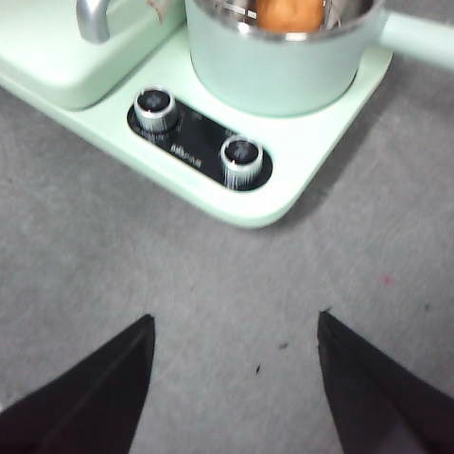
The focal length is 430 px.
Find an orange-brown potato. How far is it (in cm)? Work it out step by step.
Position in the image: (283, 16)
Edge pixels: (257, 16), (323, 16)
Size in pixels = 323 - 257 = 66 px
Actual size ≈ 5.1 cm
Depth = focal length · actual size / size in pixels = 430 · 5.1 / 66 = 33.2 cm
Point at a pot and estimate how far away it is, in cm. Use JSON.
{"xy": [264, 73], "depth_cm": 32.1}
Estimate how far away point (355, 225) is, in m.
0.383
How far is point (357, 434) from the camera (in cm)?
9.4
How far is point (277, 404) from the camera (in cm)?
31.7
